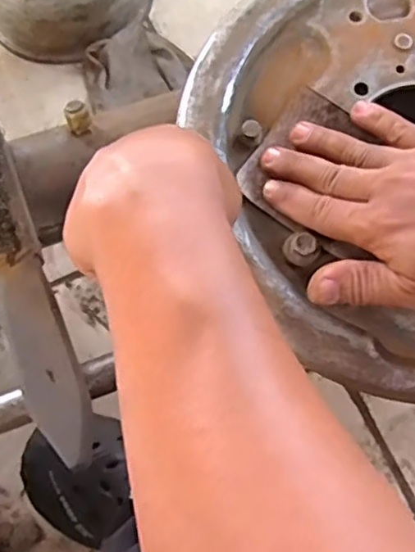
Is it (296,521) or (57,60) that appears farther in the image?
(57,60)

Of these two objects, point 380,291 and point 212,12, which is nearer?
point 380,291

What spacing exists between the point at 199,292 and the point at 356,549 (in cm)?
8.9

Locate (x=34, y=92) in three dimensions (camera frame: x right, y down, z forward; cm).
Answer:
(-23.0, -24.5, 86.0)

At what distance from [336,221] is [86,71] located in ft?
1.941

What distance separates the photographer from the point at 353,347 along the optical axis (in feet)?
1.144

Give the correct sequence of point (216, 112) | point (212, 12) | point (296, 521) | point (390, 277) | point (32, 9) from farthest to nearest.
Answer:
point (212, 12)
point (32, 9)
point (216, 112)
point (390, 277)
point (296, 521)

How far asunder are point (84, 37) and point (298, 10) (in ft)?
1.627

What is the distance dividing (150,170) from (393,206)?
148 millimetres

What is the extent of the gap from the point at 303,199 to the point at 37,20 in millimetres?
579

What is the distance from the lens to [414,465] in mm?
664

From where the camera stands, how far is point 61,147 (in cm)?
42.8

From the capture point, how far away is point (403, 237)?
1.042 ft

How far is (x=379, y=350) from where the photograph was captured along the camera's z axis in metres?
0.352

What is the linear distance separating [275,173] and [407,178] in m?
0.085

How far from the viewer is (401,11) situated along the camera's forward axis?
1.397 ft

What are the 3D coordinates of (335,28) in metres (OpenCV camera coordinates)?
(0.085, -0.164, 0.417)

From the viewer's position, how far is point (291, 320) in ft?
1.156

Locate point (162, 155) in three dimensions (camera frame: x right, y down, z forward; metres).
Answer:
(-0.016, -0.045, 0.238)

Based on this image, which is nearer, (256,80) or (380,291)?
(380,291)

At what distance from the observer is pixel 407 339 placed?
36.1 centimetres

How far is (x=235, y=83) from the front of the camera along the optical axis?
39.7 centimetres

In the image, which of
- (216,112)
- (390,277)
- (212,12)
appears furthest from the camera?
(212,12)
